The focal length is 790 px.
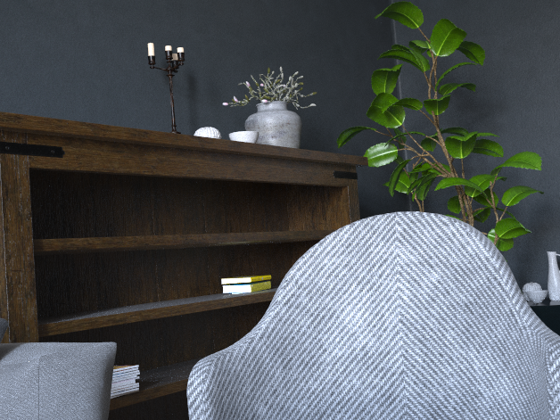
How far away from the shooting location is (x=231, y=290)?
319 cm

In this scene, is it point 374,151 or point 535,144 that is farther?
point 535,144

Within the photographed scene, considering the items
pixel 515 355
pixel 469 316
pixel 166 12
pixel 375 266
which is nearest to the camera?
pixel 515 355

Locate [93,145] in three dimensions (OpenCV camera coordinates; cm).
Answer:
(-54, -19, 237)

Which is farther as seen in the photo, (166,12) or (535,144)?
(535,144)

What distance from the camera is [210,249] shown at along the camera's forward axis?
3324mm

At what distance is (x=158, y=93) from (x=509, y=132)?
228cm

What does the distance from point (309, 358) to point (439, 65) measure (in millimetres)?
3636

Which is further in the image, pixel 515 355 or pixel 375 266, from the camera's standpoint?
pixel 375 266

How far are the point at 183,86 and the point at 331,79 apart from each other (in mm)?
1216

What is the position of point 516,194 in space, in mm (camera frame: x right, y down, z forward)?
(1084, -69, 3546)

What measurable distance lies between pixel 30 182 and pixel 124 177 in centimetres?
41

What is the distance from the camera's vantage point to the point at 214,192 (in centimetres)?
338

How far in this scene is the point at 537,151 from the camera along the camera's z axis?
4.48 m

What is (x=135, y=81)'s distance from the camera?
10.3 ft

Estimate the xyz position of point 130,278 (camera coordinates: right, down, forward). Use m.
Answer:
(-0.54, 0.25, 2.96)

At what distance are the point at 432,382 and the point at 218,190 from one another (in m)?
2.03

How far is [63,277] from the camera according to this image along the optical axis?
2716mm

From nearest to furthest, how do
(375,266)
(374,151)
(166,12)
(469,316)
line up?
(469,316), (375,266), (166,12), (374,151)

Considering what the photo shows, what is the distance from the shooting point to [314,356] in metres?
1.54

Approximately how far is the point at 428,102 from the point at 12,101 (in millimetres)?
1832

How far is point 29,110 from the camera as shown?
107 inches

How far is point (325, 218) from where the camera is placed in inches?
145
